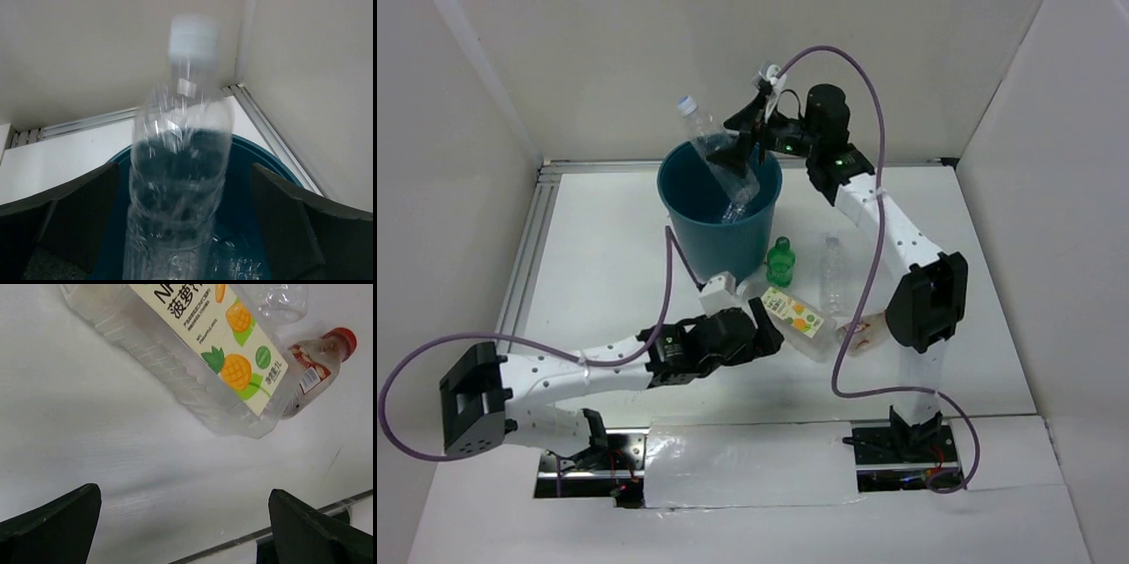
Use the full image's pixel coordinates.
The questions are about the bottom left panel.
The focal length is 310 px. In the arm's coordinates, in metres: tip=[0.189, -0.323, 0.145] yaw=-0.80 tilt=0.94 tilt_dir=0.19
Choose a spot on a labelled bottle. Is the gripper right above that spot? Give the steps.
Labelled bottle: at (203, 338)
Where the gripper would land: (91, 460)
Offset right in the picture ≈ 0.048 m
Offset up in the picture ≈ 0.088 m
Picture right, in the arm's axes = (cos(yaw), sin(yaw)) = (cos(-0.80), sin(-0.80)) = (0.697, -0.717)
Picture up, in the arm's axes = (-sin(yaw), cos(yaw)) = (0.717, 0.697)
Move = offset right × picture right + offset up × picture up = 0.048 × (0.697, -0.717) + 0.088 × (0.717, 0.697) = (0.097, 0.027) m
Goal = tip + move = (0.189, -0.323) + (0.097, 0.027) = (0.286, -0.296) m
Distance to move = √(0.097² + 0.027²) = 0.101 m
Lined up (within 0.02 m)? 0.101 ≥ 0.02, so no
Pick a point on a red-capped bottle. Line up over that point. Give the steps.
Red-capped bottle: at (324, 355)
Where the gripper would land: (91, 460)
Offset right in the picture ≈ 0.242 m
Offset up in the picture ≈ 0.103 m
Picture right, in the arm's axes = (cos(yaw), sin(yaw)) = (cos(-0.80), sin(-0.80)) = (0.697, -0.717)
Picture up, in the arm's axes = (-sin(yaw), cos(yaw)) = (0.717, 0.697)
Move = offset right × picture right + offset up × picture up = 0.242 × (0.697, -0.717) + 0.103 × (0.717, 0.697) = (0.243, -0.102) m
Goal = tip + move = (0.189, -0.323) + (0.243, -0.102) = (0.432, -0.425) m
Distance to move = √(0.243² + (-0.102)²) = 0.264 m
Lined up already (within 0.02 m)? 0.264 ≥ 0.02, so no
